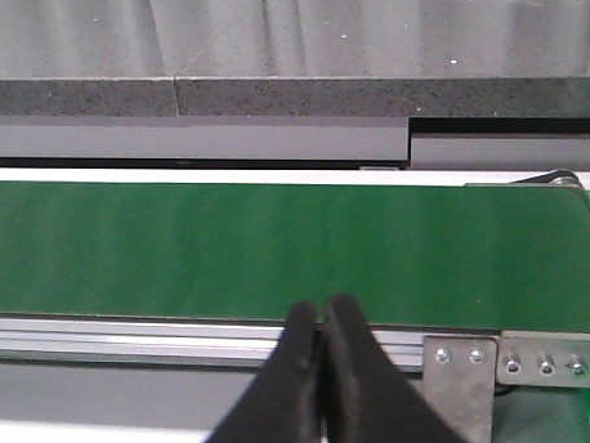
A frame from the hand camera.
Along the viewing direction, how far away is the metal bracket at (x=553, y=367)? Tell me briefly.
About 285 mm.
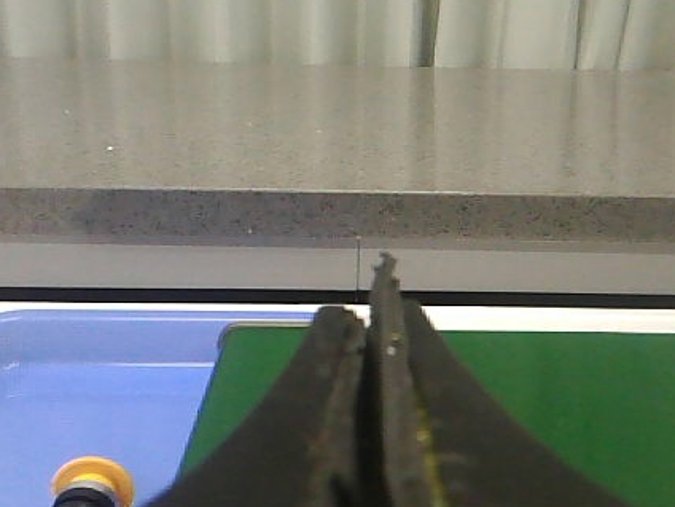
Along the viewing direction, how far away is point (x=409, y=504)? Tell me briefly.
About 74 mm.
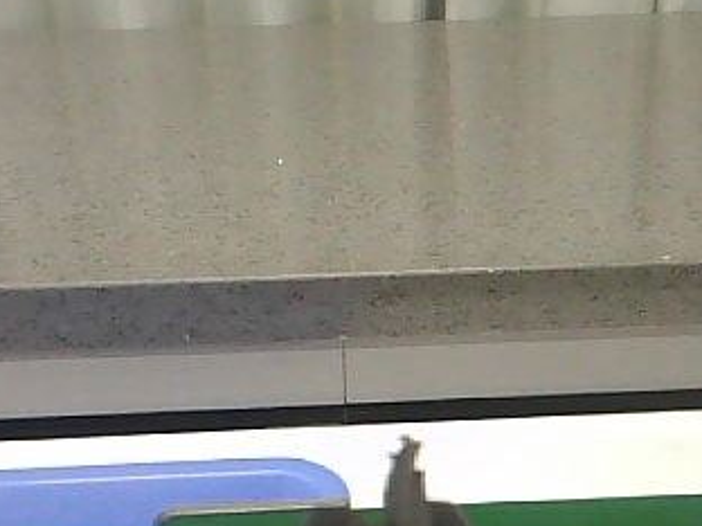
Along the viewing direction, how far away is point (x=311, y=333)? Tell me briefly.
About 606 mm.
